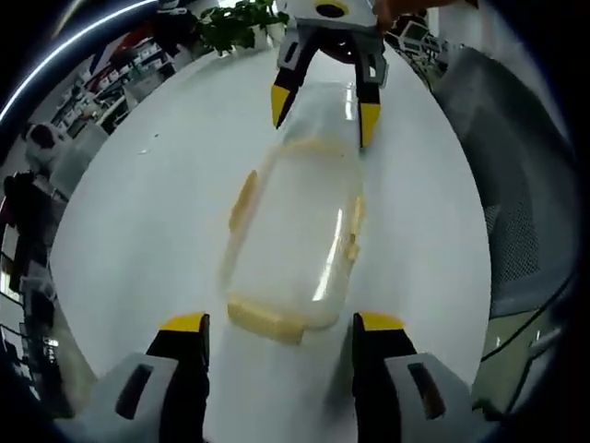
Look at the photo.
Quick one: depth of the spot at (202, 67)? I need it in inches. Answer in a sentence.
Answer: Looking through the camera, the spot at (202, 67) is about 25.1 inches away.
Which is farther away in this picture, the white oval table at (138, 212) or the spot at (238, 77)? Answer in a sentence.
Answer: Of the white oval table at (138, 212) and the spot at (238, 77), the one with the larger depth is the spot at (238, 77).
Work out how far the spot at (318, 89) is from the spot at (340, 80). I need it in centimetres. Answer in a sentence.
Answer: The segment joining the spot at (318, 89) and the spot at (340, 80) has a length of 6.2 centimetres.
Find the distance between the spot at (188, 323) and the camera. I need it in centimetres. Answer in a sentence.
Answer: The camera sees the spot at (188, 323) at a depth of 8.4 centimetres.
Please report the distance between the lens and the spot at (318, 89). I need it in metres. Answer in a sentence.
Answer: The distance between the lens and the spot at (318, 89) is 0.294 metres.
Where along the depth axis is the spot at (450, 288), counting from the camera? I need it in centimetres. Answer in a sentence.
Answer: From the viewpoint of this photo, the spot at (450, 288) is 12.5 centimetres away.
